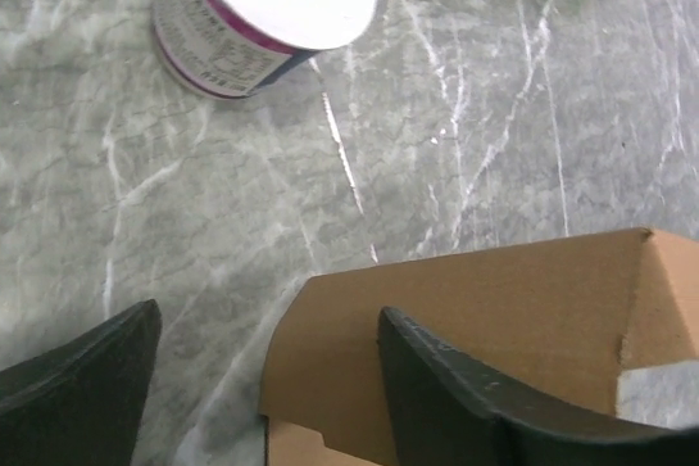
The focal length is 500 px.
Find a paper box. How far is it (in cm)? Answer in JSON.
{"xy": [563, 315], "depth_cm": 11.3}
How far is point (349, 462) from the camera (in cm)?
21.2
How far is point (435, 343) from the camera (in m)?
0.112
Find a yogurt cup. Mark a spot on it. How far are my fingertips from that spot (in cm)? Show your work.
Where the fingertips would meet: at (266, 317), depth ~ 14.9 cm
Yogurt cup: at (244, 13), depth ~ 14.7 cm
Forward = object depth - fingertip depth = 14.7 - 14.9 = -0.2 cm
Right of the fingertips ~ -0.7 cm
Down from the fingertips ~ -8.9 cm
Straight-line distance = sqrt(forward**2 + right**2 + down**2) = sqrt((-0.2)**2 + (-0.7)**2 + (-8.9)**2) = 8.9 cm
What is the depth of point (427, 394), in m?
0.098
